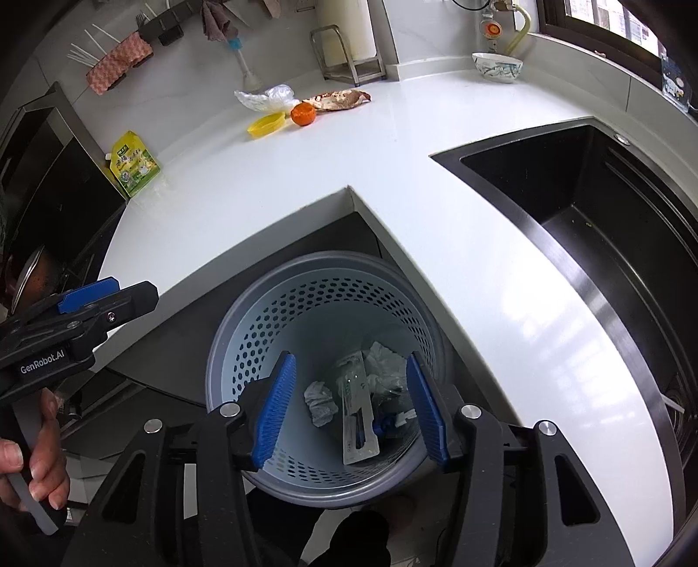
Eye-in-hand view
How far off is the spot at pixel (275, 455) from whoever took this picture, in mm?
266
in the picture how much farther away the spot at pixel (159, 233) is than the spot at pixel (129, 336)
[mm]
64
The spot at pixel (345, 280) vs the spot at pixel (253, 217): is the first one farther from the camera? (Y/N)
Y
